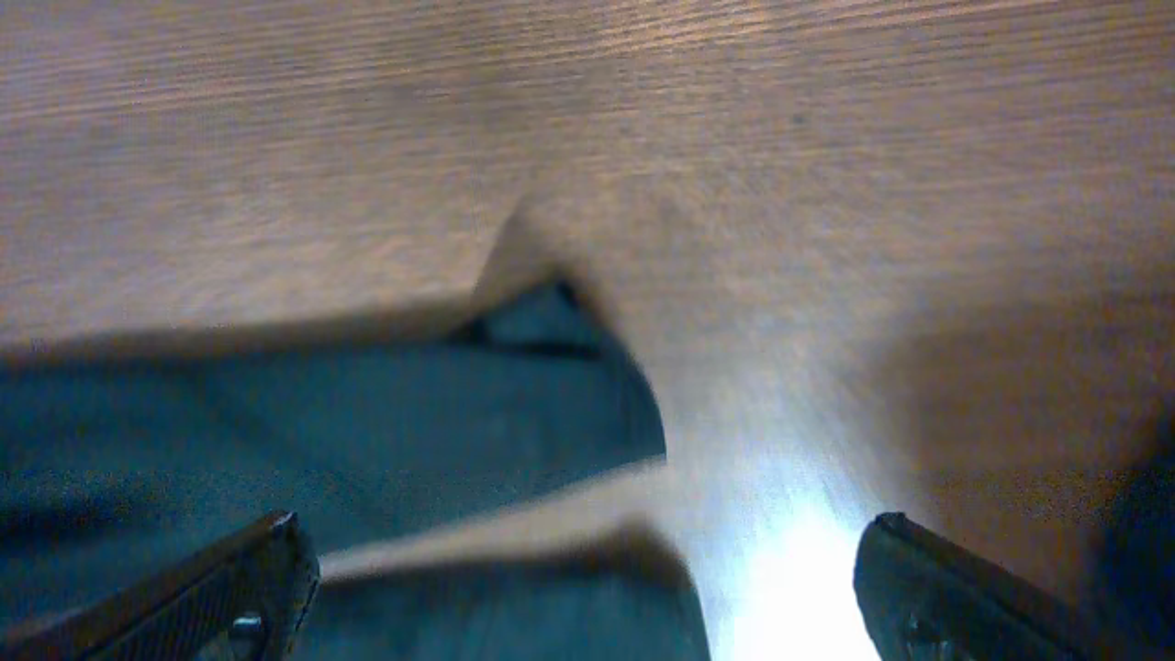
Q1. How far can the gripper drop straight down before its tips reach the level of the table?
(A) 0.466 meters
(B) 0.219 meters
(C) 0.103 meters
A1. (C)

